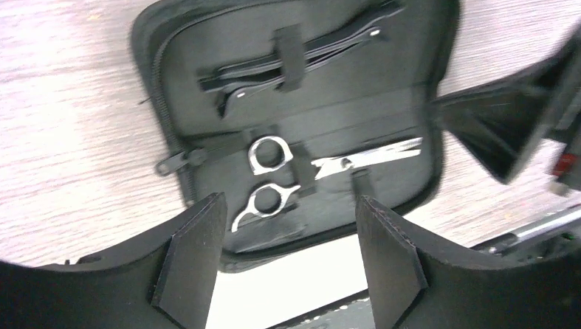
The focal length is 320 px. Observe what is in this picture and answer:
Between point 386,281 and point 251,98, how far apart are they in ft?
0.48

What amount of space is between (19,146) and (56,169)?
0.02 meters

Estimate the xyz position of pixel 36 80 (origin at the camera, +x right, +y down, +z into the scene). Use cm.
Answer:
(-14.5, -4.8, 18.3)

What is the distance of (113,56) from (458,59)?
0.27 m

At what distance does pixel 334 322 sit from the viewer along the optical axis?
298mm

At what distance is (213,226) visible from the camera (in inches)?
5.10

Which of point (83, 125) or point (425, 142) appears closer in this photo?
point (83, 125)

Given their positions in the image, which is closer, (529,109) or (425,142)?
(529,109)

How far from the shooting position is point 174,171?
21.5 cm

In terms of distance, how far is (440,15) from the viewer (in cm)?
22.3

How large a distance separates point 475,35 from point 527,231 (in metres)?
0.24

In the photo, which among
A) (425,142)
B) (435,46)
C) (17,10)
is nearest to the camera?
(17,10)

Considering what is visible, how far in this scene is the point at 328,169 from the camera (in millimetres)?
246

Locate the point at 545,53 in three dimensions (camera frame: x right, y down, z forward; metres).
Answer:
(0.251, -0.109, 0.305)

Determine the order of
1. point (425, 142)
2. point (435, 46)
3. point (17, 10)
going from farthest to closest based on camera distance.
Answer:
point (425, 142), point (435, 46), point (17, 10)

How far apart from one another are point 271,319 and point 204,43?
225mm

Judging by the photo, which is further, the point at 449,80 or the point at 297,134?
the point at 449,80

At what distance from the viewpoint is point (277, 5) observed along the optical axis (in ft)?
0.60

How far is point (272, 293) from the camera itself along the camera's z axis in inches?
10.57

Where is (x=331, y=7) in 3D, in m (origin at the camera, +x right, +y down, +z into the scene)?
(0.025, -0.096, 0.194)

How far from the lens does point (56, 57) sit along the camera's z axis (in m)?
0.18

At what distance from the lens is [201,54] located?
0.18m

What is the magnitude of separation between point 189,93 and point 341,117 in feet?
0.36
